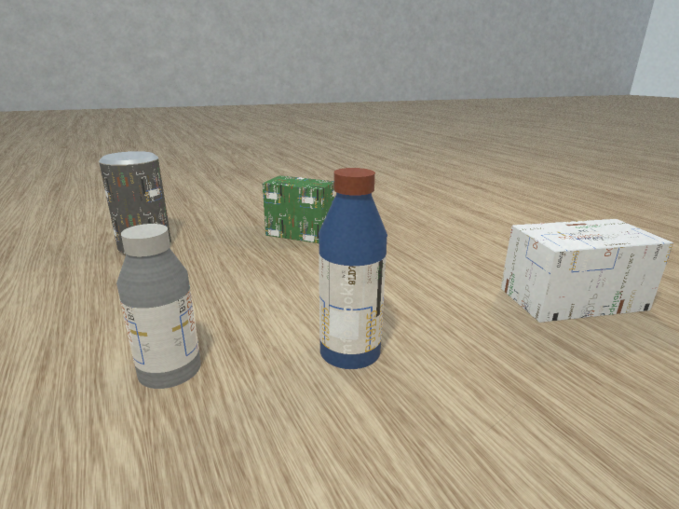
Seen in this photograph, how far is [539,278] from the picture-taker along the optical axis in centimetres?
41.2

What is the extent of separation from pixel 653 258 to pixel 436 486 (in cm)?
32.1

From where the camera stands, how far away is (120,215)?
528 millimetres

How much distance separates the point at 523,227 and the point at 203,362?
335mm

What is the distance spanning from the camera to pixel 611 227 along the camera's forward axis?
446mm

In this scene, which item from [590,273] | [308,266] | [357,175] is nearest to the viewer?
[357,175]

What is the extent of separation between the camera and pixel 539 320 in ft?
1.367

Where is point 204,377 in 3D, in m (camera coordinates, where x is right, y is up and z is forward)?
(-0.106, -0.096, 0.341)

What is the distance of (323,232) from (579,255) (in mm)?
244

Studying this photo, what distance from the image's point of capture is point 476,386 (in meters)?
0.334

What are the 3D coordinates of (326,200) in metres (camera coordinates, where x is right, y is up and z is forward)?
(-0.018, 0.073, 0.590)

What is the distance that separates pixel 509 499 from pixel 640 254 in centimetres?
28.5

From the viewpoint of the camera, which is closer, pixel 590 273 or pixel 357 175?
pixel 357 175

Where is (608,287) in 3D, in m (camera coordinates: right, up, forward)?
(0.261, -0.032, 0.417)

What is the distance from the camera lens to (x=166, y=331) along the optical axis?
1.022 ft

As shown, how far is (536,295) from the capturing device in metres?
0.420

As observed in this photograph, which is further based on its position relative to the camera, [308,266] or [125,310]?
[308,266]

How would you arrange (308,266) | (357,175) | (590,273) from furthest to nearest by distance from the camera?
1. (308,266)
2. (590,273)
3. (357,175)

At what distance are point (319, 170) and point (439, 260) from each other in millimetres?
543

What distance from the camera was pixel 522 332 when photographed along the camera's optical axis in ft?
1.321

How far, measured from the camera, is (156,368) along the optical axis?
32.1 cm

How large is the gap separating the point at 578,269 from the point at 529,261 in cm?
4.4

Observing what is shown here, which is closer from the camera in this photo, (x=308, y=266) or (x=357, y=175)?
(x=357, y=175)
